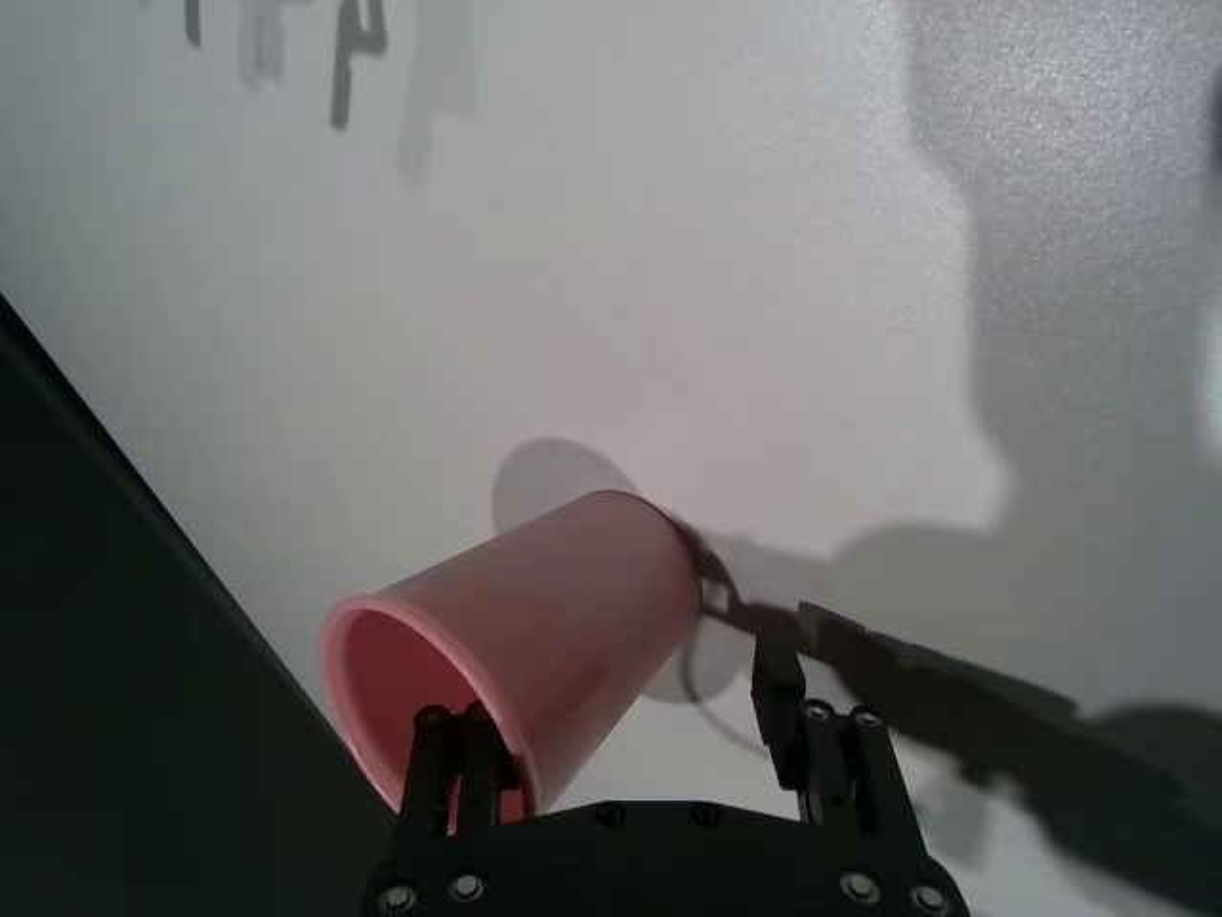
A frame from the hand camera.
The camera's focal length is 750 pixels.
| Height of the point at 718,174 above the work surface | 0.0cm |
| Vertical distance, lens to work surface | 15.9cm |
